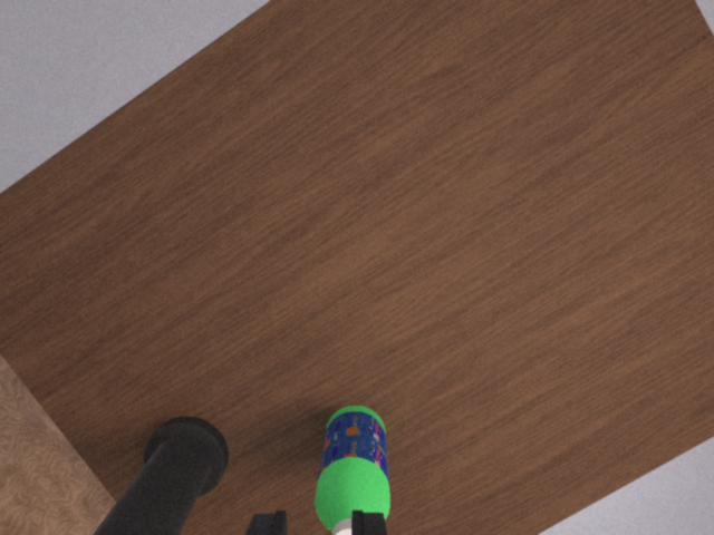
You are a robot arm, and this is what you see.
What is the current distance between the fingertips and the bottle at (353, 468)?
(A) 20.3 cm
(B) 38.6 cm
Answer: B
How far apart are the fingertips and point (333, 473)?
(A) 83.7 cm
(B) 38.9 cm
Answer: B
